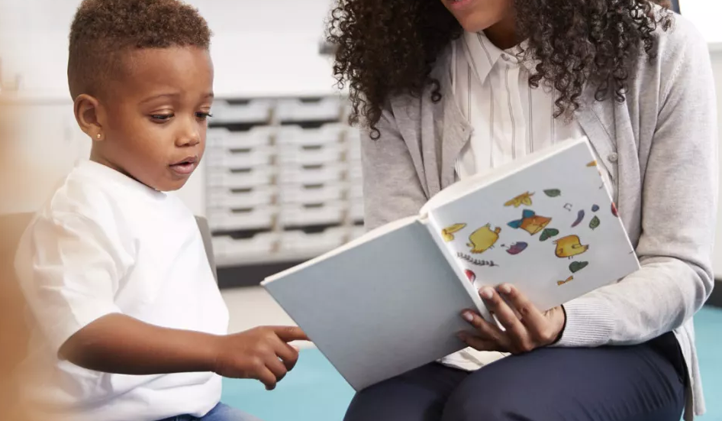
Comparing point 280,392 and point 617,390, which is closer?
point 617,390

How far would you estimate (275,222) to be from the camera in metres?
4.77

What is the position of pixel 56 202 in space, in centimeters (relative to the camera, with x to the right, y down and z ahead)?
(-33, -1, 121)

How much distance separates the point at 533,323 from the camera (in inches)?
46.3

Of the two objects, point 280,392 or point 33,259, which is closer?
point 33,259

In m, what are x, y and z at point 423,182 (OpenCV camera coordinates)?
(0.09, -0.04, 1.47)

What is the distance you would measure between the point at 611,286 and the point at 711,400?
163 cm

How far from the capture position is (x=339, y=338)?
1160mm

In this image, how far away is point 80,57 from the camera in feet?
4.47

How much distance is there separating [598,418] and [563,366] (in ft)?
0.24

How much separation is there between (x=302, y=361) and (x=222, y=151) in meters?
1.32

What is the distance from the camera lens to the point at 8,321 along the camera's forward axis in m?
0.24

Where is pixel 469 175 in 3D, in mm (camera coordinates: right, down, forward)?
(145, -47, 1425)

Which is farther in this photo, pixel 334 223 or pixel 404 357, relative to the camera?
pixel 334 223

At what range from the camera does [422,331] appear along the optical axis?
1.18 metres

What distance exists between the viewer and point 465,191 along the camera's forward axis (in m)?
1.08

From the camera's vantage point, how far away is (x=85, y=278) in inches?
45.7

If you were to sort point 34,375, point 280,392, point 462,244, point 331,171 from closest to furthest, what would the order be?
point 34,375, point 462,244, point 280,392, point 331,171

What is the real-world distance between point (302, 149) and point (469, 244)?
12.0 ft

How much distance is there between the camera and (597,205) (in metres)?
1.12

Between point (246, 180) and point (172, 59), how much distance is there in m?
3.35

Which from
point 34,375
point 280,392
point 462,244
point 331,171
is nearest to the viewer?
point 34,375

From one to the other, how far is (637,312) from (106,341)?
0.58 meters
